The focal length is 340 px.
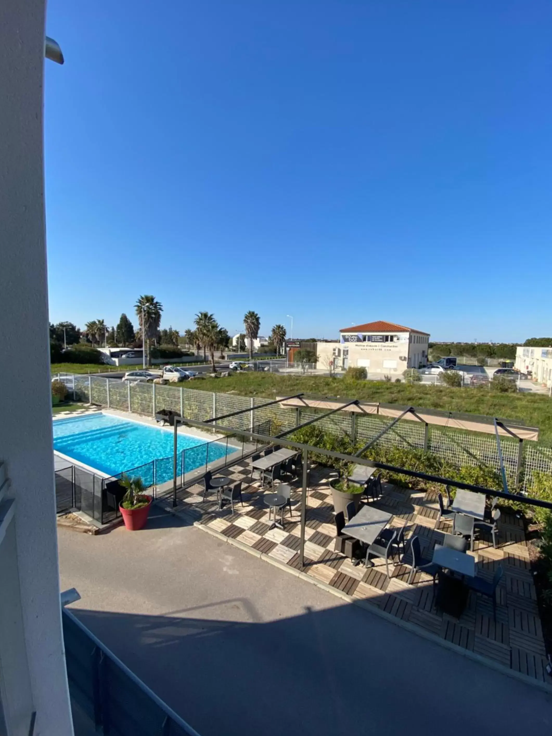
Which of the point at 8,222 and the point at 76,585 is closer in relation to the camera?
the point at 8,222

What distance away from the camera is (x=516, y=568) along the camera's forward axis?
612 cm

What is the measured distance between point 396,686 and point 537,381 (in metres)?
43.5

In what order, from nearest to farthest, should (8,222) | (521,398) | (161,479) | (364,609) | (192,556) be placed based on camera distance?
(8,222) → (364,609) → (192,556) → (161,479) → (521,398)

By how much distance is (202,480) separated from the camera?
932cm

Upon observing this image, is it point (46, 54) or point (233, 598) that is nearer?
point (46, 54)

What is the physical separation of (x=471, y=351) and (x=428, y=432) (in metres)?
73.9

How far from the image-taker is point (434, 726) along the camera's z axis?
3.60 metres

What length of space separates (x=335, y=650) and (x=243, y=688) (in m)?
1.27

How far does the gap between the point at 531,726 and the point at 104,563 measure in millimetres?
6191

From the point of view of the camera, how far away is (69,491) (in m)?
7.91

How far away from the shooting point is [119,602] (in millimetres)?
5056

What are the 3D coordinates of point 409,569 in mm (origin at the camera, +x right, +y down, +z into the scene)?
(2408, 3634, 6125)

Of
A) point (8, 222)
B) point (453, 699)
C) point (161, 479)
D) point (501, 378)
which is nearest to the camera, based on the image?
point (8, 222)

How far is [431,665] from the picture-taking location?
429cm

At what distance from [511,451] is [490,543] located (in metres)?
2.69

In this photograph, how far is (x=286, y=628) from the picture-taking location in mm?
4726

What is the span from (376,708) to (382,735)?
0.25m

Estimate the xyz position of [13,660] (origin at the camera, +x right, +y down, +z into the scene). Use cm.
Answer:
(-131, 146, 167)

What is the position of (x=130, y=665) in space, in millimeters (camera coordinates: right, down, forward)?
(-1785, 3654, 4125)

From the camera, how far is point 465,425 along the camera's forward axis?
9115mm

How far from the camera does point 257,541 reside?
671 cm

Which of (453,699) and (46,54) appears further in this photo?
(453,699)
